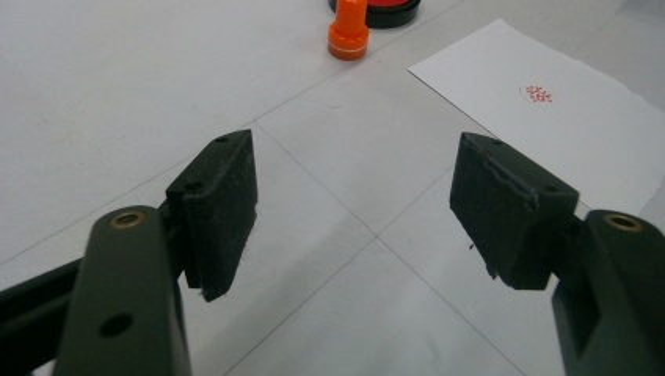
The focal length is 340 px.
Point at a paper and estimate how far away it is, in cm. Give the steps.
Pixel: (560, 110)
Endpoints: (464, 38), (657, 183)
Size in pixels = √((657 − 464)² + (183 − 38)²) = 241 px
Actual size ≈ 14.4 cm
Distance = focal length × actual size / size in pixels = 340 × 14.4 / 241 = 20.3 cm
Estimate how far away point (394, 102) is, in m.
0.200
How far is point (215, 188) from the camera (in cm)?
7.7
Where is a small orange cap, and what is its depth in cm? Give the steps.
Pixel: (347, 30)
Endpoints: (330, 29), (367, 29)
Size in pixels = 367 − 330 = 37 px
Actual size ≈ 2.4 cm
Distance = focal length × actual size / size in pixels = 340 × 2.4 / 37 = 22.1 cm
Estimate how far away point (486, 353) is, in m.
0.129
